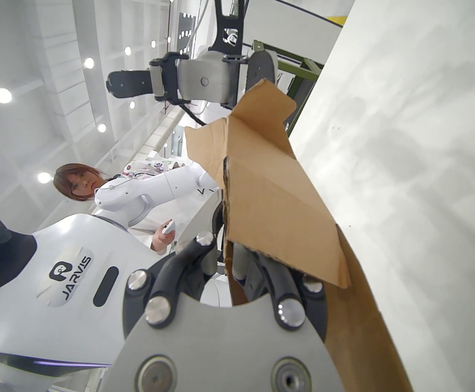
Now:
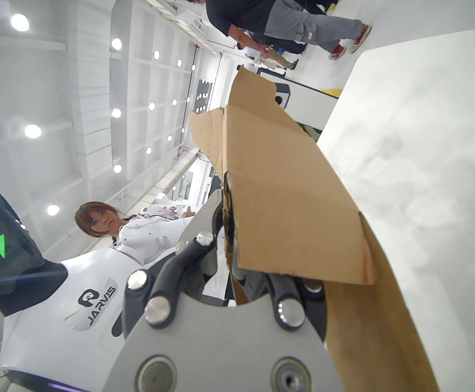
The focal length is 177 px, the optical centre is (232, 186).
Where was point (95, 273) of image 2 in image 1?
[67, 243]
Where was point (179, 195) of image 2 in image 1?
[172, 152]
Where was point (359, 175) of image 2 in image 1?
[374, 110]
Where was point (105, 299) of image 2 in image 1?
[80, 270]
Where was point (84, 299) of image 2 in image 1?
[55, 273]
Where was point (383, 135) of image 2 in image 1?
[411, 53]
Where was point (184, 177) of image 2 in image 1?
[175, 133]
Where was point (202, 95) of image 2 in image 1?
[184, 33]
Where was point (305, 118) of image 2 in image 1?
[304, 50]
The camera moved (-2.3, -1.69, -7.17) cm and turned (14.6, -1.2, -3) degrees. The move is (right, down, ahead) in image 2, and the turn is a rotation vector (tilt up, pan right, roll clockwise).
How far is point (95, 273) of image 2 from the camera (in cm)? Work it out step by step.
Match in image 1: (67, 243)
Lens distortion: too large to triangulate
Depth by eye ≈ 36.0 cm
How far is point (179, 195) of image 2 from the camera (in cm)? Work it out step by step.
Match in image 1: (172, 152)
Lens distortion: small
Corrected for the turn = (172, 152) rotated by (-14.6, 1.2, 3) degrees = (178, 195)
Disparity in x = 178 − 179 = -1 px, too small to triangulate
Depth by eye ≈ 618.6 cm
